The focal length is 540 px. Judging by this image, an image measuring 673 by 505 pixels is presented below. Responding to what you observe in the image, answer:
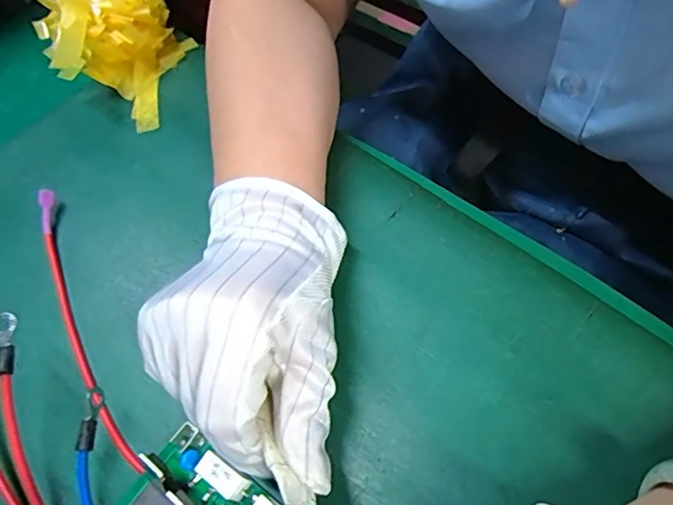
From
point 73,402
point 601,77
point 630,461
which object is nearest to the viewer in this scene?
point 630,461

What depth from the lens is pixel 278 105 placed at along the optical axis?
0.306 meters

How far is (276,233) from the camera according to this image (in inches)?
10.11

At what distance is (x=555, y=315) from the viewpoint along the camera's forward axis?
266 mm

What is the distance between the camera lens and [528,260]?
28.4 centimetres

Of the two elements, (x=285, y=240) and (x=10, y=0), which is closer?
(x=285, y=240)

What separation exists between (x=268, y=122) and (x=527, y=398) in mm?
199

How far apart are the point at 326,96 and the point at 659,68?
0.609 ft

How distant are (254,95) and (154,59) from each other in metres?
0.135

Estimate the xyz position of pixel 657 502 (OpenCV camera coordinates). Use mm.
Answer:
(121, 94, 188)

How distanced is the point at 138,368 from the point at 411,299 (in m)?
0.147

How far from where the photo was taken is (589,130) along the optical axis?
28.7 cm

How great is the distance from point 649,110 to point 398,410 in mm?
192

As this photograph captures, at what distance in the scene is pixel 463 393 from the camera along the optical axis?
260 mm

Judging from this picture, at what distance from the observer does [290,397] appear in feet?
0.758

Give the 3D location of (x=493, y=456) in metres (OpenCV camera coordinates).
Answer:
(0.074, 0.095, 0.243)

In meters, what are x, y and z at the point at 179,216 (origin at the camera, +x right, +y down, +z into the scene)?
(-0.092, -0.022, 0.345)

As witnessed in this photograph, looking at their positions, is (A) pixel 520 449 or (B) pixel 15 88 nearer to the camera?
(A) pixel 520 449

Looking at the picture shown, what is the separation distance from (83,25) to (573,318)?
362mm

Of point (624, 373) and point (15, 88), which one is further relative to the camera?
point (15, 88)

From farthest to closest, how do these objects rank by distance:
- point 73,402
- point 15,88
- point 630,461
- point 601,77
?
point 15,88 > point 73,402 > point 601,77 > point 630,461

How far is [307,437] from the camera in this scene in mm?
225

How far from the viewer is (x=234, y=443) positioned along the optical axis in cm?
21.4
